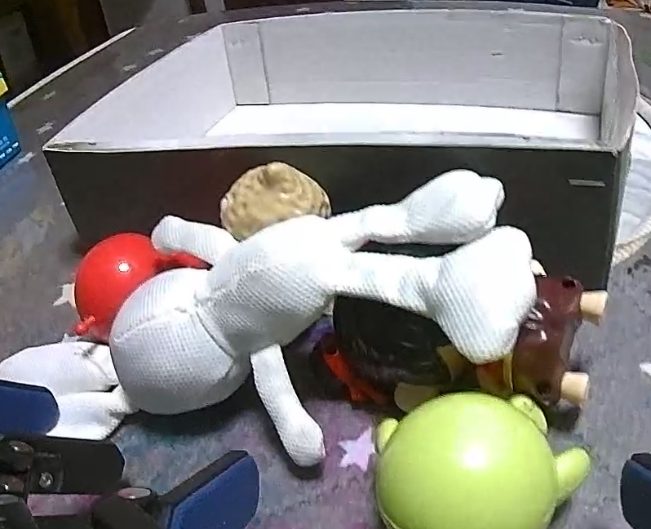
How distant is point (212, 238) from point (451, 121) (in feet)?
0.705

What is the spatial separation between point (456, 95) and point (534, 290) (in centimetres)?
25.8

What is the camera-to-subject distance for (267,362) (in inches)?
7.79

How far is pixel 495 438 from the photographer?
0.459ft

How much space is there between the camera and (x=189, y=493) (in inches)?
4.31

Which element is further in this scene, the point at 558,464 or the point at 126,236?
the point at 126,236

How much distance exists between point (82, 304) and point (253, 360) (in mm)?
92

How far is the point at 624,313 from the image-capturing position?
0.731ft

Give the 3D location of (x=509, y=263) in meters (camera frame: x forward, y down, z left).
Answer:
(0.167, -0.001, -0.052)

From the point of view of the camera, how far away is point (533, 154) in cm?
20.3

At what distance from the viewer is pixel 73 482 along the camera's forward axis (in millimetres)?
175

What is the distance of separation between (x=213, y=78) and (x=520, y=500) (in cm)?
37.9

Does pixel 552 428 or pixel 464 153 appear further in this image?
pixel 464 153

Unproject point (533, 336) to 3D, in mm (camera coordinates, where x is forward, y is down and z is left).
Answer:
(172, 21, -62)

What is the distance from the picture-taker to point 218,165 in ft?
0.838

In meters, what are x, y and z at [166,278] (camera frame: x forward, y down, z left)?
(0.214, 0.004, 0.057)

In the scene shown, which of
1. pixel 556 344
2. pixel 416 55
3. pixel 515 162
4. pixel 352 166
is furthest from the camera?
pixel 416 55

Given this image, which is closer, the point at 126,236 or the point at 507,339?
the point at 507,339

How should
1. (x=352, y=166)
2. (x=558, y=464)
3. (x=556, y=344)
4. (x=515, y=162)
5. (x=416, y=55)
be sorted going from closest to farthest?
1. (x=558, y=464)
2. (x=556, y=344)
3. (x=515, y=162)
4. (x=352, y=166)
5. (x=416, y=55)

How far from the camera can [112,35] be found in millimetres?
2931

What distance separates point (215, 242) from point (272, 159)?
0.046 metres

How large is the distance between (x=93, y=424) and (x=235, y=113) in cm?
28.9

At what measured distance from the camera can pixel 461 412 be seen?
0.485 feet
